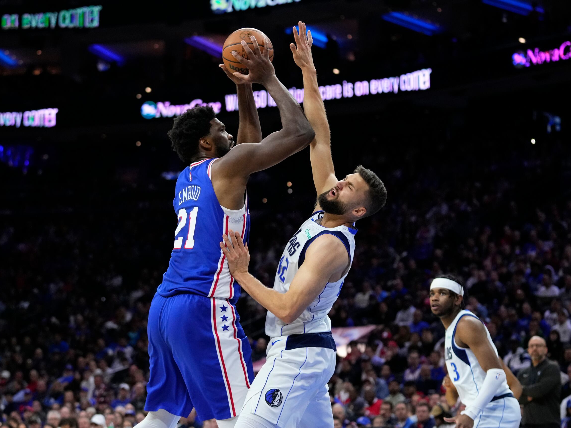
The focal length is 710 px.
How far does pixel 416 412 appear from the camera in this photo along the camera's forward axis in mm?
8776

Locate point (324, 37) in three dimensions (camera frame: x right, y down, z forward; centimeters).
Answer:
(138, -624, 2520)

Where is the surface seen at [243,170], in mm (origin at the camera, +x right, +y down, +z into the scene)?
(-232, -239, 3935)

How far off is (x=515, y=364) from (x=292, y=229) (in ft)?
33.3

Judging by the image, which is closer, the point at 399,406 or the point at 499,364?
the point at 499,364

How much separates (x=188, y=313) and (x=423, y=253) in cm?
1244

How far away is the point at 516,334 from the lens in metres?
10.9

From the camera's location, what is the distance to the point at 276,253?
60.4 ft

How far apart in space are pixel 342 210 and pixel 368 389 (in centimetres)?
683

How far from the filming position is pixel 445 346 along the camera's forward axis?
591 centimetres

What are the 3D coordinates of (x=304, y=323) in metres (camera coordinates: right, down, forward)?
(0.11, 0.61, 4.01)

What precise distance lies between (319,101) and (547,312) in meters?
7.44

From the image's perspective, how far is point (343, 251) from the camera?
397 centimetres

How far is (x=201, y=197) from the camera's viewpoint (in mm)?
4015

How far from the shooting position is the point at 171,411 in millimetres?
3968

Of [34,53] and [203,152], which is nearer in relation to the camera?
[203,152]

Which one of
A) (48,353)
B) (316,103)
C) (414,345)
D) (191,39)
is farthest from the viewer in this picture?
(191,39)

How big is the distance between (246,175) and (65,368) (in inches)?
478

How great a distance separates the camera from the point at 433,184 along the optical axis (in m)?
18.4

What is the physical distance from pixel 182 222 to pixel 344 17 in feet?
67.0

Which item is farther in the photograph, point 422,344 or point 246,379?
point 422,344

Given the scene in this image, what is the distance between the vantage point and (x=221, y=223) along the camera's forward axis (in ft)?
13.0

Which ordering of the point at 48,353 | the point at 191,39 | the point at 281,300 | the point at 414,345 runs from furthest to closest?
the point at 191,39 → the point at 48,353 → the point at 414,345 → the point at 281,300
